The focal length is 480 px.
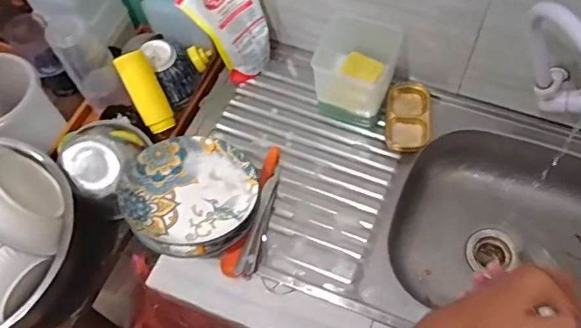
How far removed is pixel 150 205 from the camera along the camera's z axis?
82.8 centimetres

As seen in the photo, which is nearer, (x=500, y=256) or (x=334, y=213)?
(x=334, y=213)

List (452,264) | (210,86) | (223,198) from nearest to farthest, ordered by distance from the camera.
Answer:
(223,198) → (452,264) → (210,86)

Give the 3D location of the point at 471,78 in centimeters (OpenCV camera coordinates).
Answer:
(35.3, -16.3, 93.3)

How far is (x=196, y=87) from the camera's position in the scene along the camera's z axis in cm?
106.5

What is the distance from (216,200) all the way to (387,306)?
0.345 m

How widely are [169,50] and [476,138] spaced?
0.657m

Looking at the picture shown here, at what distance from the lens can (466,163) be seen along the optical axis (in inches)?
40.80

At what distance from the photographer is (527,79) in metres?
0.871

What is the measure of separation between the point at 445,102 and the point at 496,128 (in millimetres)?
116

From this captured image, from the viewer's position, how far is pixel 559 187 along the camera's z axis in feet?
3.132

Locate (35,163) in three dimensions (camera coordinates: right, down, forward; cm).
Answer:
(-43.6, 0.2, 86.5)

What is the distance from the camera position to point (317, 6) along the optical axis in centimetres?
94.3

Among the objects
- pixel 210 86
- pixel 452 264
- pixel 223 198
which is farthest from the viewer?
pixel 210 86

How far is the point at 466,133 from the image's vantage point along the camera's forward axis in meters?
1.000

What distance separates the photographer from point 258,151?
37.53 inches

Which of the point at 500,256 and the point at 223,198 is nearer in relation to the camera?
the point at 223,198

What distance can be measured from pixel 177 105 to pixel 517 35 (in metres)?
0.664

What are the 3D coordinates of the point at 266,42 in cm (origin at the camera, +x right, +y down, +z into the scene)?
(-4.4, -24.2, 101.4)

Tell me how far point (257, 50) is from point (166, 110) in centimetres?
22.2

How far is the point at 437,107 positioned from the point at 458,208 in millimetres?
215

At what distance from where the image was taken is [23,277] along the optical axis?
763 millimetres

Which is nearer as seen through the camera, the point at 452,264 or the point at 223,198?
the point at 223,198
